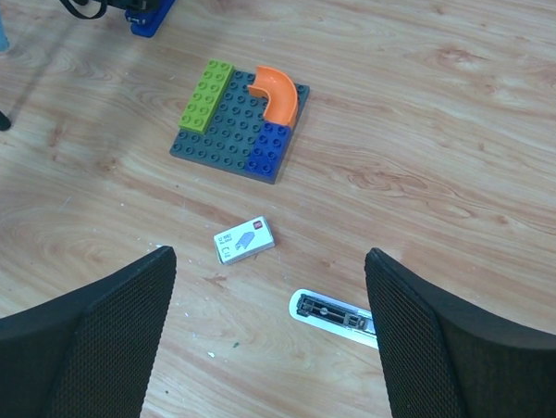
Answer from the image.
> Would you say the spot at pixel column 76, row 235 or the spot at pixel column 19, row 361 is farther from the camera?
spot at pixel column 76, row 235
> Is the spot at pixel column 27, row 295 out past 900 mm from the camera? True or false?
False.
> Estimate how far from the lens the spot at pixel column 246, row 8 is. (in millimetres) Just the number.
529
> Along the viewing direction, how far away is the spot at pixel column 494, row 270 (millimetres)? Just the number.
378
> I'd like the distance from the camera to the spot at pixel column 459, row 77. (in millimetres) Just the number.
454
